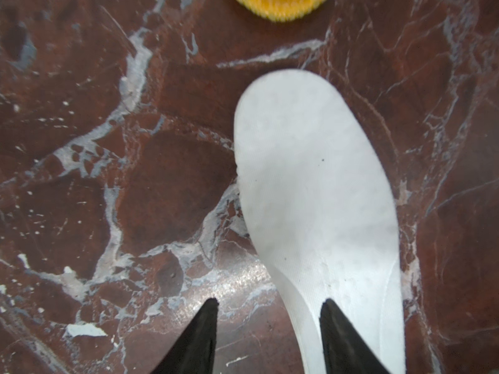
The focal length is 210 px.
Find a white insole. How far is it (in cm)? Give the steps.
Pixel: (314, 194)
Endpoints: (252, 242), (395, 210)
Apparent size = sqrt((395 - 252)^2 + (242 - 210)^2) = 147 px
True size ≈ 8.1 cm
Distance = focal length * true size / apparent size = 210 * 8.1 / 147 = 11.6 cm
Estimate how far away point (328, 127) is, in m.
0.110
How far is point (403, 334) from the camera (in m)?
0.132
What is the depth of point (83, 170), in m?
0.126
